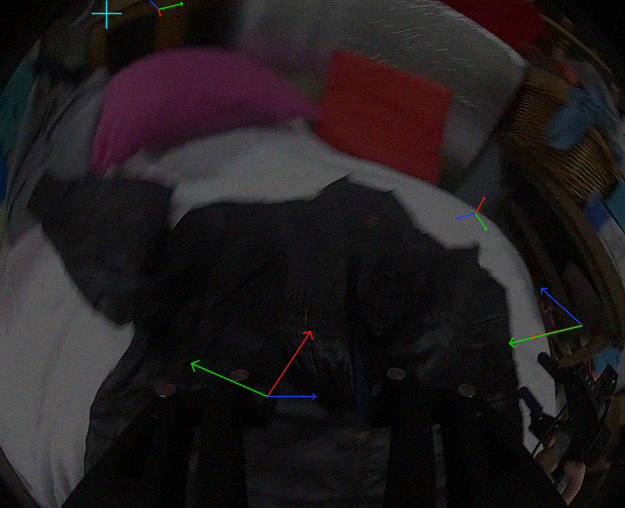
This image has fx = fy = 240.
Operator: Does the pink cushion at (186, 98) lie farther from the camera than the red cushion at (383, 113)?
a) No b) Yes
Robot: a
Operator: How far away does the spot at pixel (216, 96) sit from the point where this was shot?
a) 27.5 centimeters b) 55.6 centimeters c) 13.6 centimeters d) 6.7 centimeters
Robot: a
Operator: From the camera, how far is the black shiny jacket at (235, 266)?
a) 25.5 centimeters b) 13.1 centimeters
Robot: a
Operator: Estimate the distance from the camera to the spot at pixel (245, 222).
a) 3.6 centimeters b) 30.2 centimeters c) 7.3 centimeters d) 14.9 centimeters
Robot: b
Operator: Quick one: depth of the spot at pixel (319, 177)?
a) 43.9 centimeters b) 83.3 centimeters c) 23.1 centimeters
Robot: a
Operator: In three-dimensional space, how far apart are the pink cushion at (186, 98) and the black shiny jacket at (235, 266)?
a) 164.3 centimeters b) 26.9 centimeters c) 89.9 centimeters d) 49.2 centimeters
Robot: b
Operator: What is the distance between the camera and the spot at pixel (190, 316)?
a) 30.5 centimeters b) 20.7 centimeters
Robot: b
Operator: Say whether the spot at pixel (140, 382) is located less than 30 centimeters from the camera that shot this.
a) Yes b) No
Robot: a
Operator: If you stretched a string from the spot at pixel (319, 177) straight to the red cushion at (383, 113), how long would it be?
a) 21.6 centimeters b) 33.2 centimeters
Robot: b
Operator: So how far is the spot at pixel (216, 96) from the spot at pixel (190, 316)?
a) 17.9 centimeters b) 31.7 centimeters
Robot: b
